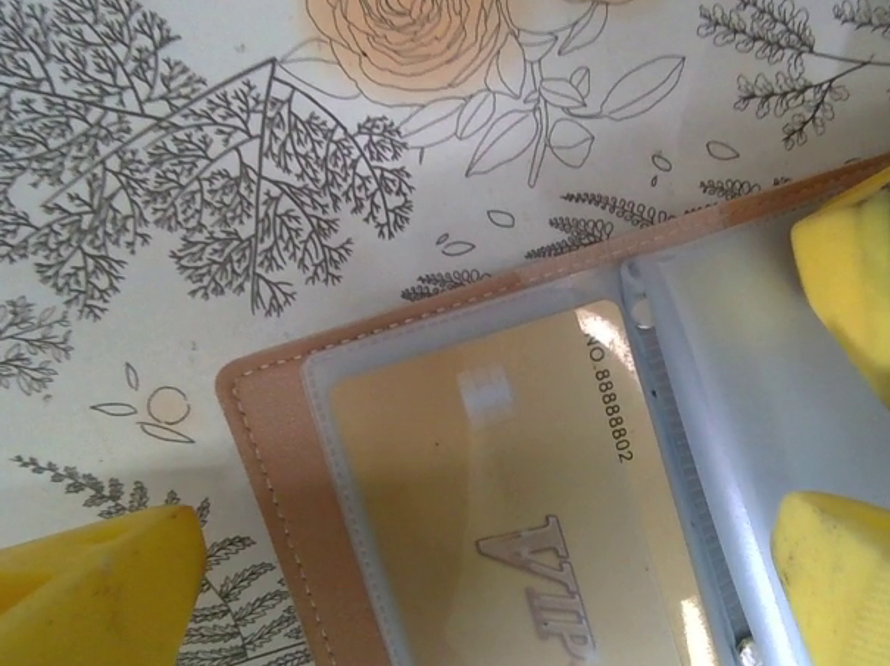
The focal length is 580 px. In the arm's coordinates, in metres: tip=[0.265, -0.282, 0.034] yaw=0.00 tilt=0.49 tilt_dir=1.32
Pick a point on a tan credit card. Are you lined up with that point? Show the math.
Tan credit card: pixel (521, 544)
Spot straight below the gripper: (479, 511)
Error right in the picture: about 0.008 m
Error up in the picture: about -0.007 m
Picture right, in the arm's axes = (cos(yaw), sin(yaw)) = (cos(0.00), sin(0.00)) = (1.000, 0.000)
Picture up, in the arm's axes = (-sin(yaw), cos(yaw)) = (0.000, 1.000)
Move = error right * picture right + error up * picture up = 0.008 * (1.000, 0.000) + (-0.007) * (0.000, 1.000) = (0.008, -0.007) m
New position = tip + move = (0.265, -0.282) + (0.008, -0.007) = (0.273, -0.289) m
Distance to move = sqrt(0.008^2 + (-0.007)^2) = 0.011 m
Lined up (within 0.02 m)? 0.011 < 0.02, so yes
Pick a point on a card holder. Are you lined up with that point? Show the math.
Card holder: pixel (275, 391)
Spot straight below the gripper: (479, 511)
Error right in the picture: about -0.036 m
Error up in the picture: about 0.022 m
Picture right, in the arm's axes = (cos(yaw), sin(yaw)) = (cos(0.00), sin(0.00)) = (1.000, 0.000)
Picture up, in the arm's axes = (-sin(yaw), cos(yaw)) = (0.000, 1.000)
Move = error right * picture right + error up * picture up = -0.036 * (1.000, 0.000) + 0.022 * (0.000, 1.000) = (-0.036, 0.022) m
New position = tip + move = (0.265, -0.282) + (-0.036, 0.022) = (0.229, -0.260) m
Distance to move = sqrt((-0.036)^2 + 0.022^2) = 0.042 m
Lined up (within 0.02 m)? 0.042 >= 0.02, so no
